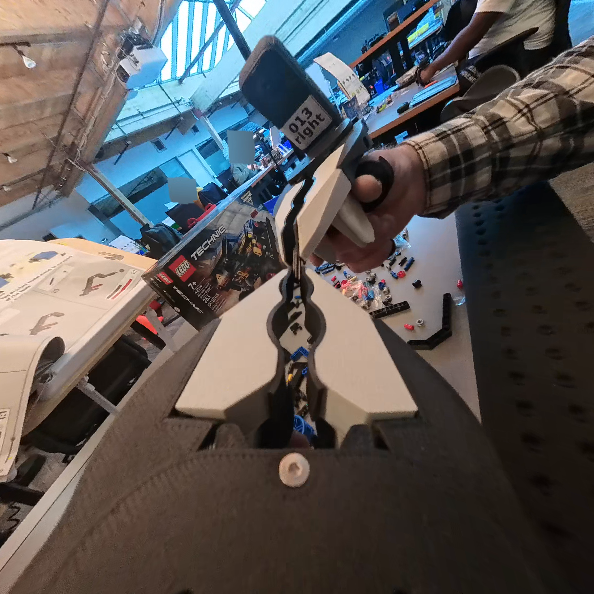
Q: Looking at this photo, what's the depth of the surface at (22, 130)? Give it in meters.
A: Approximately 4.33 m
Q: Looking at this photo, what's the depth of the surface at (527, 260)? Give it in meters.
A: Approximately 0.24 m
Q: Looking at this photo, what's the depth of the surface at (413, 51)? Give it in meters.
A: Approximately 2.34 m
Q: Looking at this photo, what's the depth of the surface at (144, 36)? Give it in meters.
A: Approximately 3.64 m
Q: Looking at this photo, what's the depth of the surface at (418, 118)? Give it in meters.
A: Approximately 1.40 m
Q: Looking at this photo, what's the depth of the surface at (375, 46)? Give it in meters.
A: Approximately 1.98 m
